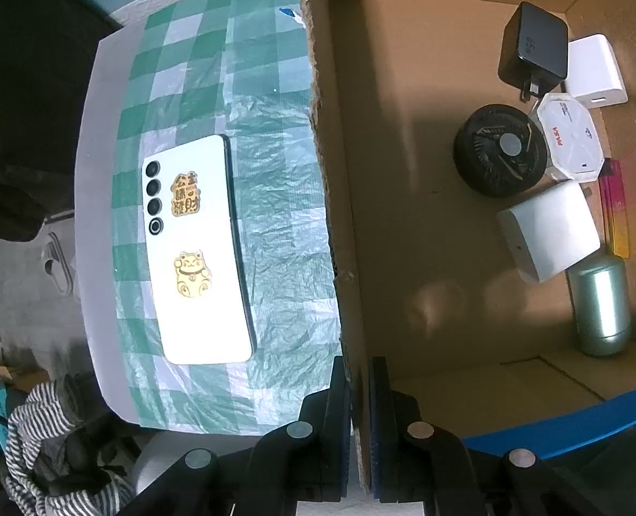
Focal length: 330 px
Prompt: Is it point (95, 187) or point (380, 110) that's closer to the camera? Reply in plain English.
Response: Measured from the camera, the closer of point (95, 187) and point (380, 110) is point (380, 110).

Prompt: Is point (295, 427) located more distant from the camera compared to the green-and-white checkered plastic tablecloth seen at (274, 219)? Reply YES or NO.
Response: NO

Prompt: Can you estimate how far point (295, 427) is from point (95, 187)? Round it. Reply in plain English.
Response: The estimated distance from point (295, 427) to point (95, 187) is 0.28m.

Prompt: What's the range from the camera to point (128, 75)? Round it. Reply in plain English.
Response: Along the camera's viewing axis, point (128, 75) is 0.24m out.

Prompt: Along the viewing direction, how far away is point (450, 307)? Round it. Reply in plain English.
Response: From where the picture was taken, point (450, 307) is about 0.20m away.

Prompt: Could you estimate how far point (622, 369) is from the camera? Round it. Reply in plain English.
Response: From the viewpoint of this photo, point (622, 369) is 0.13m away.

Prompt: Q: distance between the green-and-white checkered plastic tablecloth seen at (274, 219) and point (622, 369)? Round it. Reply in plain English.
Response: Measured point to point, the green-and-white checkered plastic tablecloth seen at (274, 219) and point (622, 369) are 0.26m apart.

